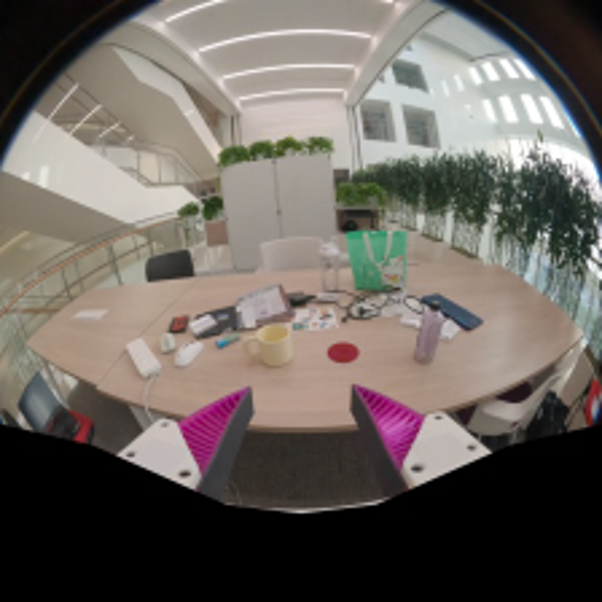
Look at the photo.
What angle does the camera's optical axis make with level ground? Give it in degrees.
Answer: 26°
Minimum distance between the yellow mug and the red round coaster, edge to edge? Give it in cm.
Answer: 9.9cm
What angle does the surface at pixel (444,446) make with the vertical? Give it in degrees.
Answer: 70°
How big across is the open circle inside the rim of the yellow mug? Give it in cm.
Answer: 8.2cm
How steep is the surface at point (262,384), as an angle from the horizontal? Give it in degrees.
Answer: 0°
